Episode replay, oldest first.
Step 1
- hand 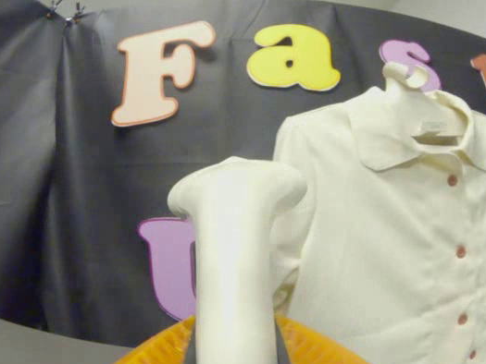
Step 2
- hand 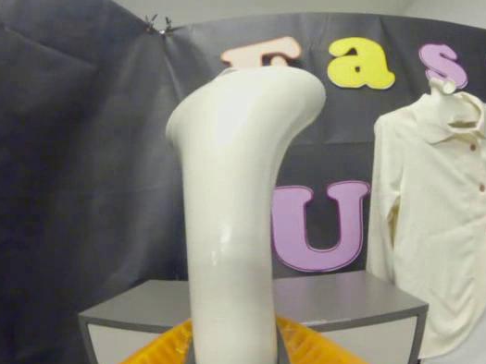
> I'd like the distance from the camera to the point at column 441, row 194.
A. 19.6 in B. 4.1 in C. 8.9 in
A
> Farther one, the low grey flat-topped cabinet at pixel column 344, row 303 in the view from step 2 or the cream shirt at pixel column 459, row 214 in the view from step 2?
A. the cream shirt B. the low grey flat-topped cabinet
A
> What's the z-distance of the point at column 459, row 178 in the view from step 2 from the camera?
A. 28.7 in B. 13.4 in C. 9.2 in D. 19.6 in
D
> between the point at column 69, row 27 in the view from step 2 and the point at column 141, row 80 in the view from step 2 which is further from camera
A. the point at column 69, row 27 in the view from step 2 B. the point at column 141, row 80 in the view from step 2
B
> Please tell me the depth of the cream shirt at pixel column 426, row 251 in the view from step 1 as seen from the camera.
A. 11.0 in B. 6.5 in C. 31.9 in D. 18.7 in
A
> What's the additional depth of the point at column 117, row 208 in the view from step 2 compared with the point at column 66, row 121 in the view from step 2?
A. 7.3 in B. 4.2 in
B
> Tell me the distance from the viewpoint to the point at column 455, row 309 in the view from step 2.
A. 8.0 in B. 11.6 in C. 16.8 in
C
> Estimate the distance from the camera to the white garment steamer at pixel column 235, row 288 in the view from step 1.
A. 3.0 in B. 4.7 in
B
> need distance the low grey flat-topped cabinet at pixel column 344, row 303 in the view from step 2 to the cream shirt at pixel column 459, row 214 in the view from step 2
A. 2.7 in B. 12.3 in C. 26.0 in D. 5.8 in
B
